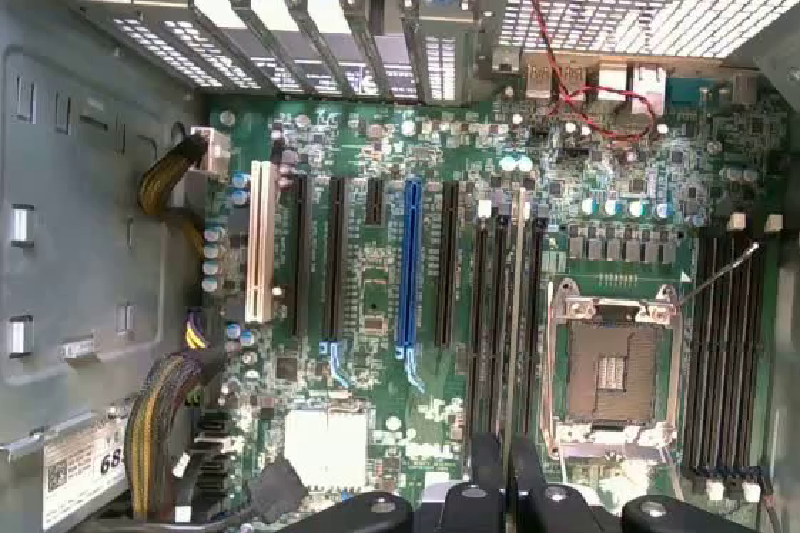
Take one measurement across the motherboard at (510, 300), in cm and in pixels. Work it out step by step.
Real span ≈ 31.2 cm
Endpoints: (203, 299), (773, 302)
Apparent span = √((773 − 203)² + (302 − 299)²) = 570 px
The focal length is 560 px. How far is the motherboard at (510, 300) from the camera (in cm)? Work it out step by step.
Depth = focal length × real span / apparent span = 560 × 31.2 / 570 = 30.7 cm
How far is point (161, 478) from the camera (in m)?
0.232
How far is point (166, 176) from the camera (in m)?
0.235
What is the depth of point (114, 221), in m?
0.236
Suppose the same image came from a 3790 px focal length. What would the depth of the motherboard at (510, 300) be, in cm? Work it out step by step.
Depth = focal length × real span / apparent span = 3790 × 31.2 / 570 = 207.5 cm
